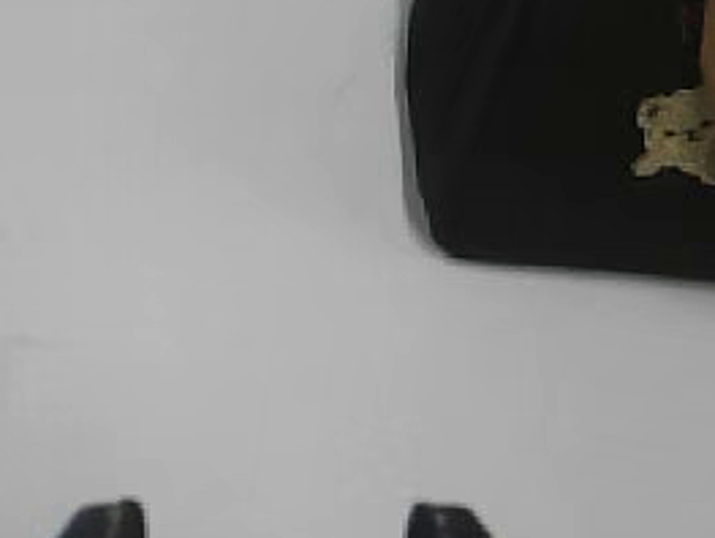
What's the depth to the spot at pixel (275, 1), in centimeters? The depth is 56 cm.
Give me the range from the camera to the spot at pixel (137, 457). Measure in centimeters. 41 cm from the camera.
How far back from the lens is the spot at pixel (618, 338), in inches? It's 18 in away.
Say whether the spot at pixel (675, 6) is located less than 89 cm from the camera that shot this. Yes
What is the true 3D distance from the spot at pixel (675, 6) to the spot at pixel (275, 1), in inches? Approximately 8 in.
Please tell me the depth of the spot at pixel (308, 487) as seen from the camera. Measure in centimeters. About 40 cm from the camera.
